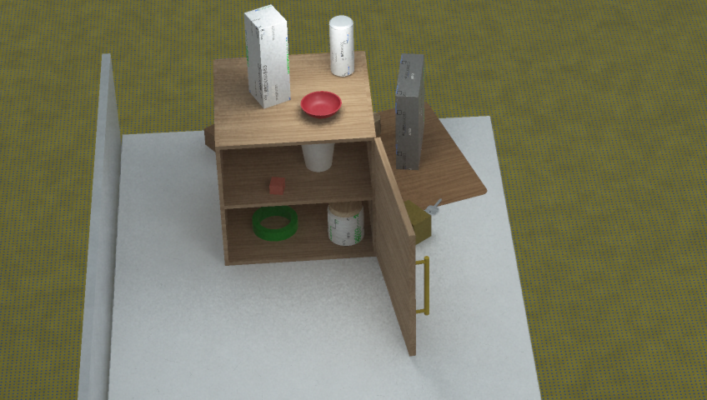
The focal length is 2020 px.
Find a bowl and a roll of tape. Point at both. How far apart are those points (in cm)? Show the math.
Bowl: pixel (321, 104), depth ~ 440.4 cm
Roll of tape: pixel (274, 232), depth ~ 455.0 cm
Gap across the image ~ 30.2 cm
Depth gap = 455.0 - 440.4 = 14.6 cm
Distance = sqrt(gap across the image**2 + depth gap**2) = sqrt(30.2**2 + 14.6**2) = 33.5 cm
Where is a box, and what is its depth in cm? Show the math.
Position in the image: (267, 56)
Opposite edges: (264, 7), (271, 106)
Apparent size = sqrt((271 - 264)**2 + (106 - 7)**2) = 99 px
Real size ~ 22.3 cm
Depth = focal length * real size / apparent size = 2020 * 22.3 / 99 = 455.0 cm
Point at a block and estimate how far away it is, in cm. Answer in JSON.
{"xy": [277, 186], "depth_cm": 441.9}
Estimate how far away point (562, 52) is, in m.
6.646
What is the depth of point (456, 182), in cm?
473.0
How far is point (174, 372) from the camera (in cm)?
425.9
